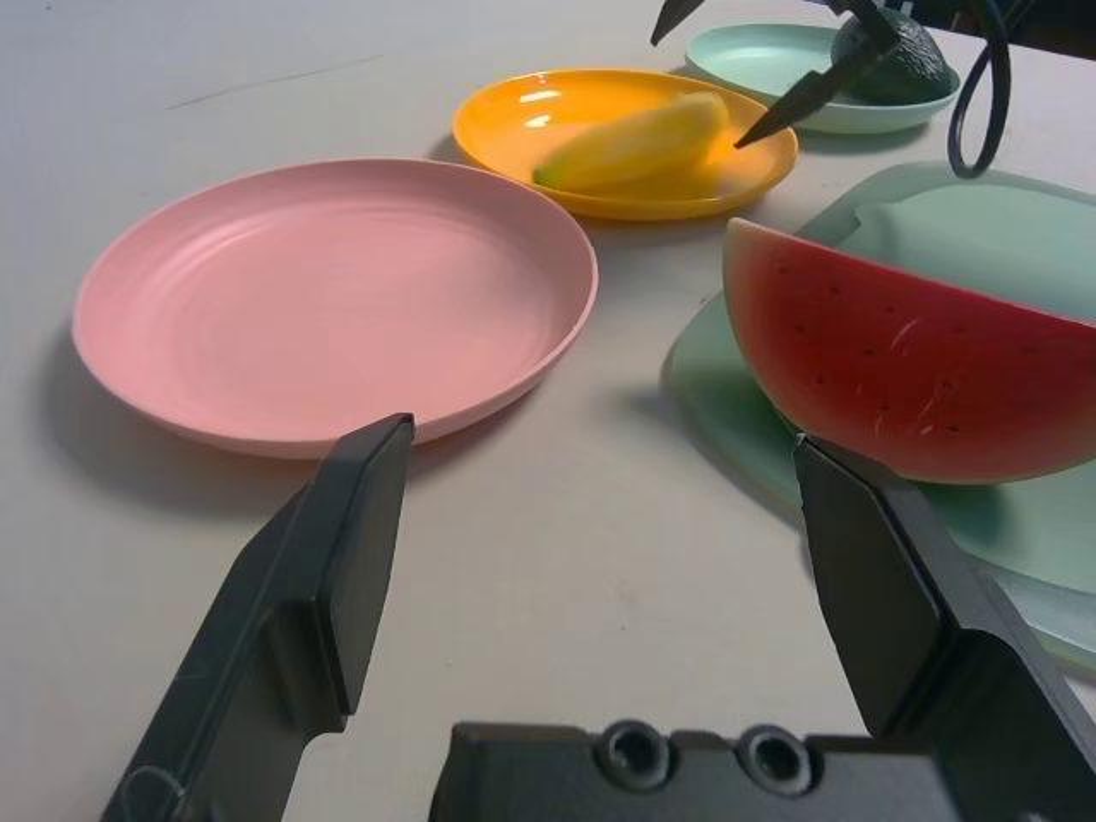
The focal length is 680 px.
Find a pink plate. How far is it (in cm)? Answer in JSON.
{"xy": [298, 303], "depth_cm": 28.7}
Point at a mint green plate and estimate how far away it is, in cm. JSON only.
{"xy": [759, 59], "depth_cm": 56.8}
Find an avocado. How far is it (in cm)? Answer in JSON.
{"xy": [911, 76], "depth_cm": 48.9}
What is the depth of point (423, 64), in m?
0.530
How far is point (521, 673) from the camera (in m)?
0.181
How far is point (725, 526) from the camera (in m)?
0.218
